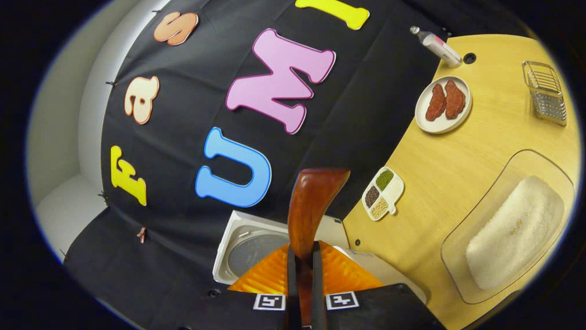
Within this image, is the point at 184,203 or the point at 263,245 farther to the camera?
the point at 184,203

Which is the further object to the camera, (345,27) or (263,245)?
(345,27)

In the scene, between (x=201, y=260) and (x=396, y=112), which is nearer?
(x=396, y=112)

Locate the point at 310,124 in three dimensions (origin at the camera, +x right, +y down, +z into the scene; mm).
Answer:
(60, -161, 642)

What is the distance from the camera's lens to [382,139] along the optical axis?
2.130ft

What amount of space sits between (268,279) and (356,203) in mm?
737

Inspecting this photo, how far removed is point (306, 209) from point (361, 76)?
64.5 centimetres

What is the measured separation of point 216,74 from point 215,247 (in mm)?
867

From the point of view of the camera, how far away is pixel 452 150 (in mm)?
327

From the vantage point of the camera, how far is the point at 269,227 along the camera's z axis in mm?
373

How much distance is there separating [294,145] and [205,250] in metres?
0.741

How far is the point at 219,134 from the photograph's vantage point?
0.661 meters

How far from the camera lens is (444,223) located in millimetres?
284

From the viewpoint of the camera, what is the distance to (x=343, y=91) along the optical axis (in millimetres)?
592

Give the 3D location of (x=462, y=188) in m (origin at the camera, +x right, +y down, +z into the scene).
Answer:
(0.355, 0.061, 0.270)

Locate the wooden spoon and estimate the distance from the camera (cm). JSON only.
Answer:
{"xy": [310, 202], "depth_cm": 10.2}

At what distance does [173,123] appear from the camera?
25.21 inches

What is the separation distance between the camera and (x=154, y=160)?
2.257 feet
